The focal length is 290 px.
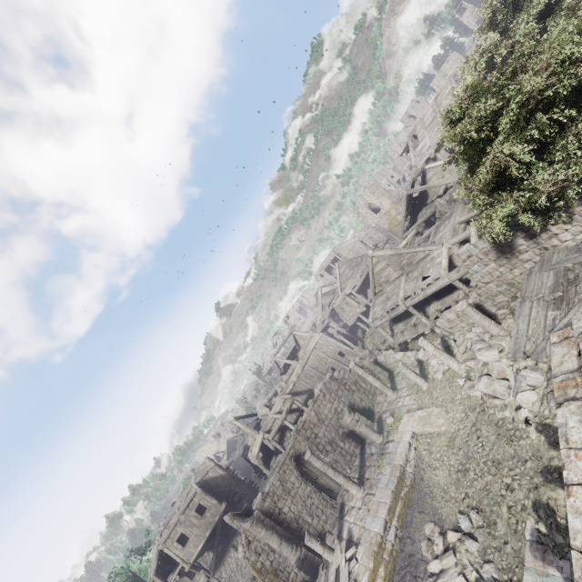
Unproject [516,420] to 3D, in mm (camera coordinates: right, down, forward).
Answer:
(8526, 4909, 11023)

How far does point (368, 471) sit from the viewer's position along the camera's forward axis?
60.8 ft

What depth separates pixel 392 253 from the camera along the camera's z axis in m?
21.7

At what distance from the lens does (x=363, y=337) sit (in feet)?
133

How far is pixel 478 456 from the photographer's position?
39.4ft

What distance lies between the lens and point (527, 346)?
820 cm

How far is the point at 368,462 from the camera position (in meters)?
19.2

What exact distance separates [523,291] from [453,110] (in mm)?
7228

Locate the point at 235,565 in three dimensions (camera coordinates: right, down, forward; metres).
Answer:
(-5.11, 25.07, 26.61)

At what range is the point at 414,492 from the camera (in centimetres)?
1458

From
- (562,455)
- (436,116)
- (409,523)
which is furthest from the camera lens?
(436,116)

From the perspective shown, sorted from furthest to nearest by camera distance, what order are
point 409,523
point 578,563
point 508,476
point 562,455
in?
point 409,523 > point 508,476 > point 562,455 > point 578,563

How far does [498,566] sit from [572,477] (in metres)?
9.95

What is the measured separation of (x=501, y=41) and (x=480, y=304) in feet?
49.5

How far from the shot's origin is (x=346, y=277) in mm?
43344

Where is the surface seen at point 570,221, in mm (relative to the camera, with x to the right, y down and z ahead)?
(10690, -2660, 11125)

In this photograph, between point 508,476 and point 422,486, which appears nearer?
point 508,476

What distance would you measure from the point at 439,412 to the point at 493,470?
15.5ft

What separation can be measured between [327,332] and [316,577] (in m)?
34.0

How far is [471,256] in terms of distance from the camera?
14.1 m

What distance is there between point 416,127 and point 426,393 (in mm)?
31510

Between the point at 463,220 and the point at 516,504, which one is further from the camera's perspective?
the point at 463,220
